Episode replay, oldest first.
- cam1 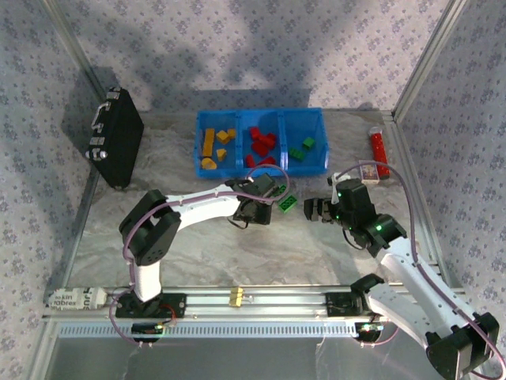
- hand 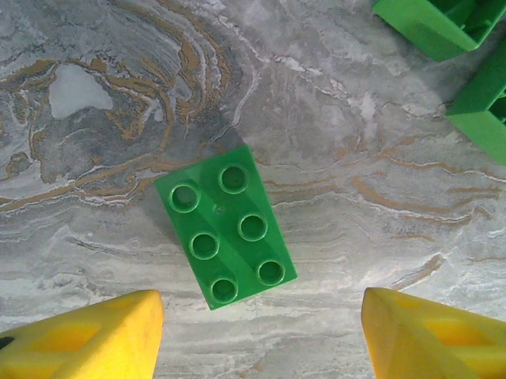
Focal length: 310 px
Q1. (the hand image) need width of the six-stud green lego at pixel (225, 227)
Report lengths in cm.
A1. 3.1 centimetres

